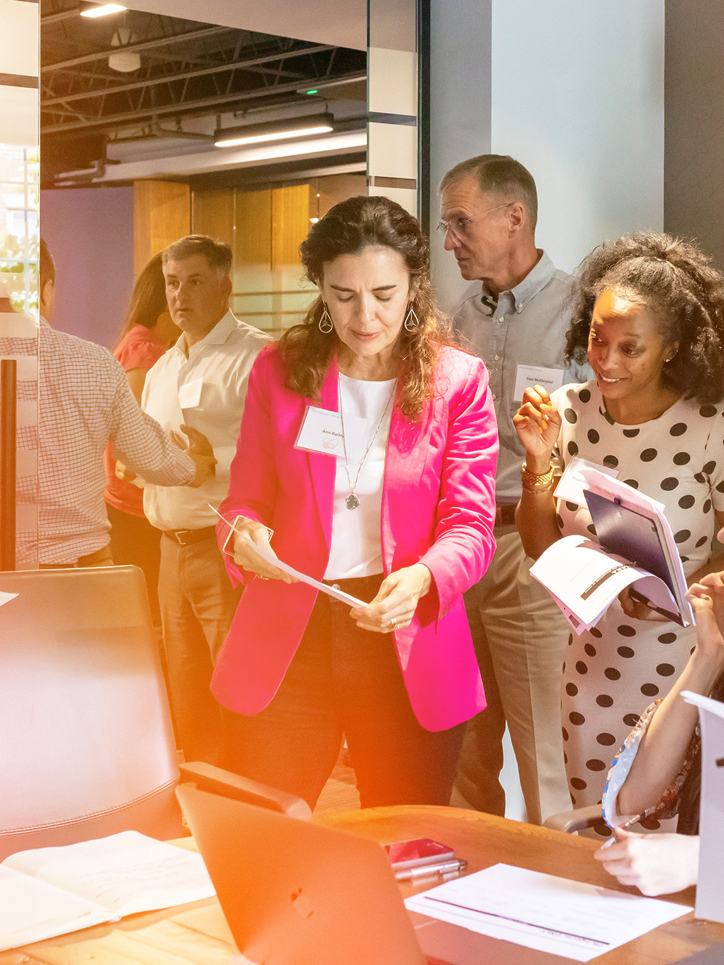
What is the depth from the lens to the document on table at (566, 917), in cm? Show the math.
Edges: (405, 899), (691, 910)
Actual size across the view: about 31.5 cm
Size in the image = sqrt((691 - 405)^2 + (910 - 899)^2) = 286 px
Focal length: about 1080 px
Depth = focal length * actual size / size in the image = 1080 * 31.5 / 286 = 119.0 cm
